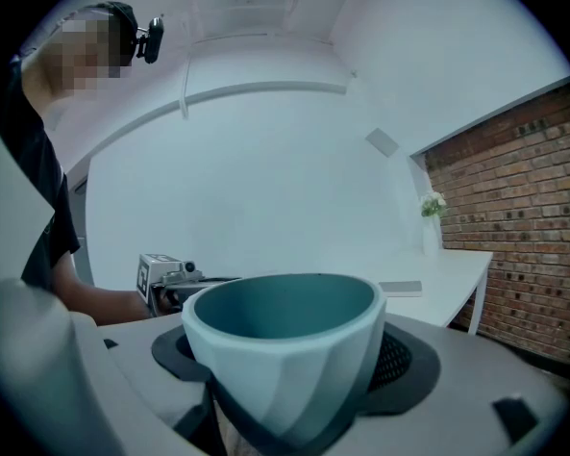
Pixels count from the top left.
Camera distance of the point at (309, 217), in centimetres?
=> The point at (309, 217) sits about 78.0 cm away.
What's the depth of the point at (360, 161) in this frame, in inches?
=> Its depth is about 33.7 in.
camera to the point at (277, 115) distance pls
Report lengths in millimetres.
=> The point at (277, 115) sits about 799 mm away.
